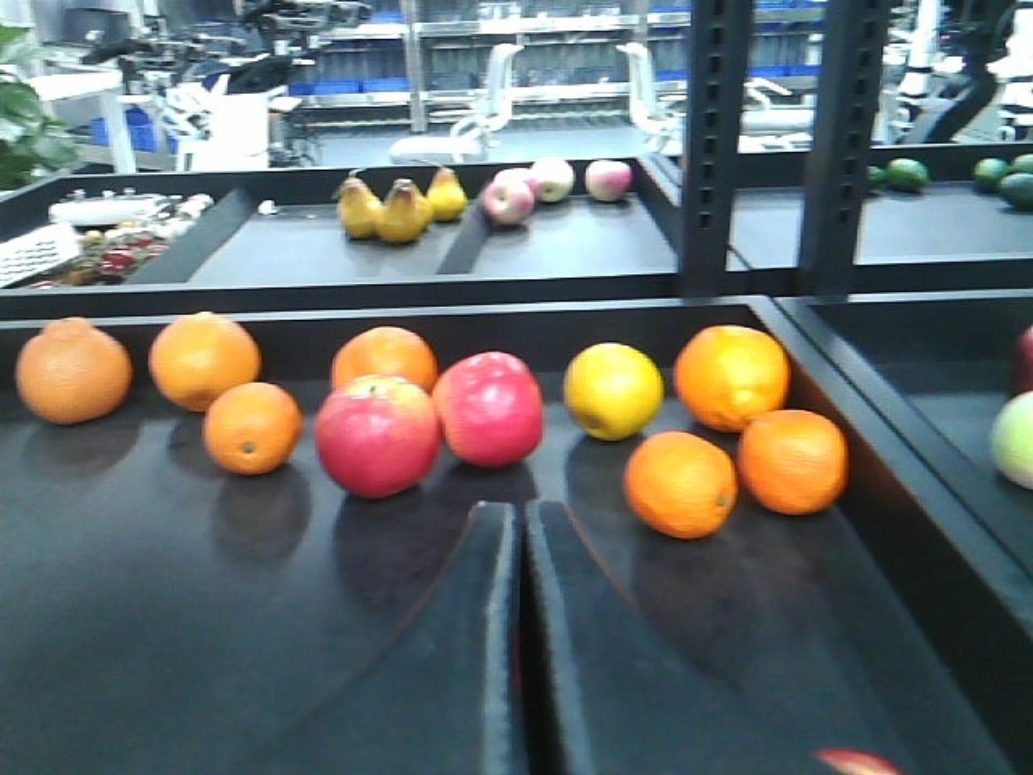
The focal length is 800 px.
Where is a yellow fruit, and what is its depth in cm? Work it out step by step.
Pixel: (614, 393)
Edge pixels: (582, 350), (643, 427)
Apparent span = sqrt((643 - 582)^2 + (427 - 350)^2) = 98 px
Actual span: about 8.4 cm
Depth = focal length * actual span / apparent span = 800 * 8.4 / 98 = 68.6 cm
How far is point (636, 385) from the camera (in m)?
0.667
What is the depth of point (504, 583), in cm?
9.2
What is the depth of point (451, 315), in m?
0.811
